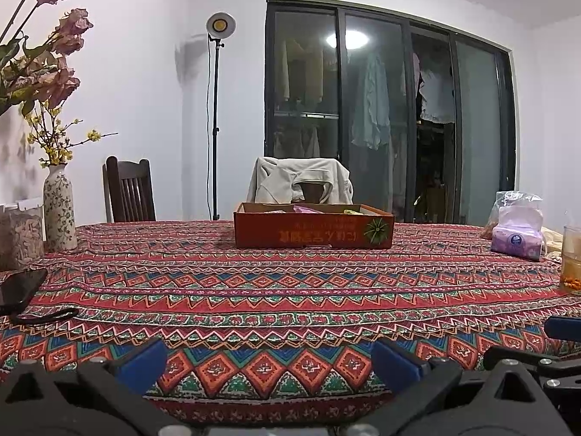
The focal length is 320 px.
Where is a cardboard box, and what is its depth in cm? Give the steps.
Pixel: (333, 228)
Opposite edges: (235, 225), (393, 226)
Apparent span = √((393 - 235)² + (226 - 225)²) = 158 px
Actual span ≈ 31.5 cm
Distance = focal length · actual span / apparent span = 320 · 31.5 / 158 = 63.8 cm
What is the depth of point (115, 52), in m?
0.923
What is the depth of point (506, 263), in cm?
52.0
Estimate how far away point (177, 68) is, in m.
1.752
